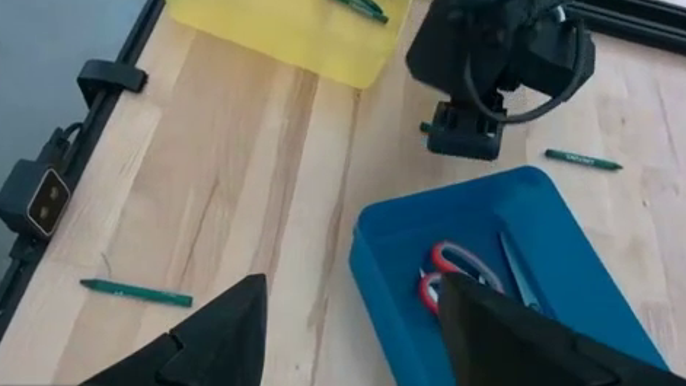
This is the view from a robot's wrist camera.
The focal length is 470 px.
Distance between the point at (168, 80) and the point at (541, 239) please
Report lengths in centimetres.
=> 37.8
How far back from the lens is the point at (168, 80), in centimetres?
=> 45.5
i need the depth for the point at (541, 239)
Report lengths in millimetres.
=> 425
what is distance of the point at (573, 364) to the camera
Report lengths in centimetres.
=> 6.5
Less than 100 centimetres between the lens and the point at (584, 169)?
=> Yes.
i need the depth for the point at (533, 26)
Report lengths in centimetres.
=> 32.3
